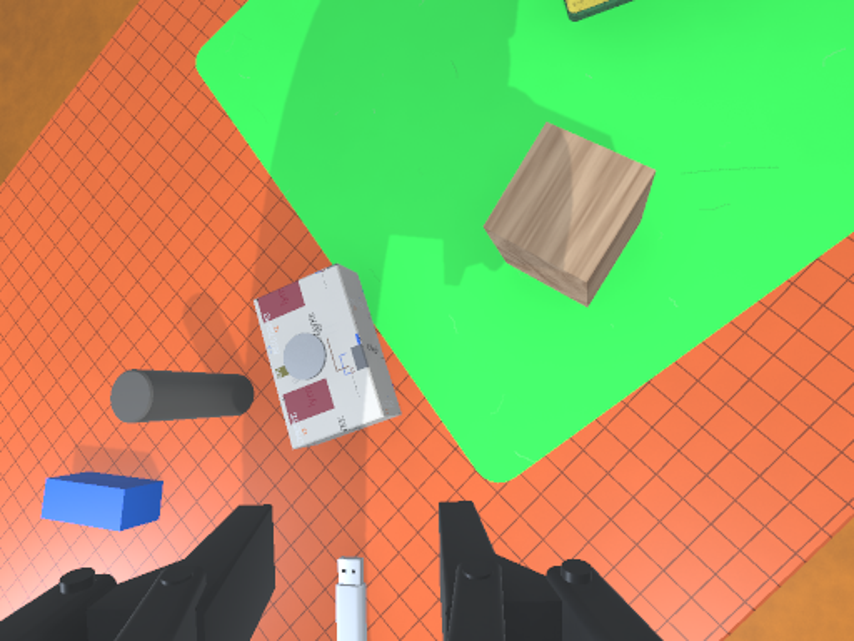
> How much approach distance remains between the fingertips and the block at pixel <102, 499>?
0.172 m
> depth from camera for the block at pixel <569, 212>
0.200 m
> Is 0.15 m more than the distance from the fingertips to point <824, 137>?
no
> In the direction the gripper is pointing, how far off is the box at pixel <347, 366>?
0.146 m
